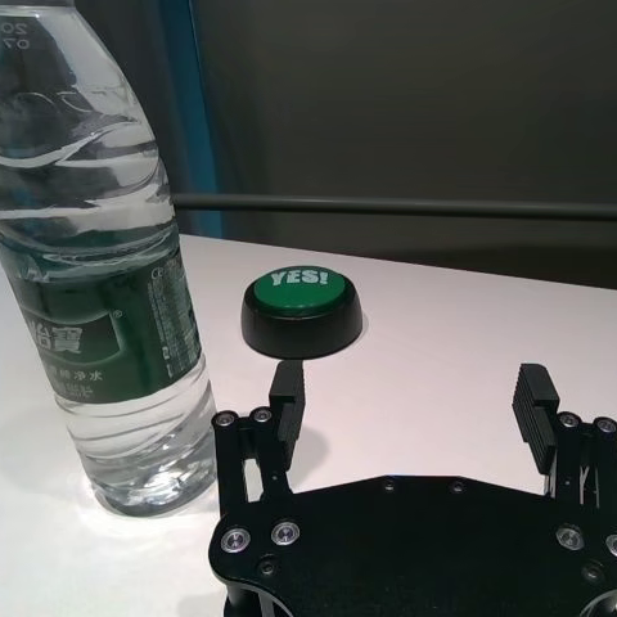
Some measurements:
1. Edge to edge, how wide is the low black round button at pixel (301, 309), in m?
0.081m
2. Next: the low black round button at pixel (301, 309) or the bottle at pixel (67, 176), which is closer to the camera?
the bottle
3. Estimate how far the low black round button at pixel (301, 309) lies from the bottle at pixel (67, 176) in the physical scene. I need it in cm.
18.7cm
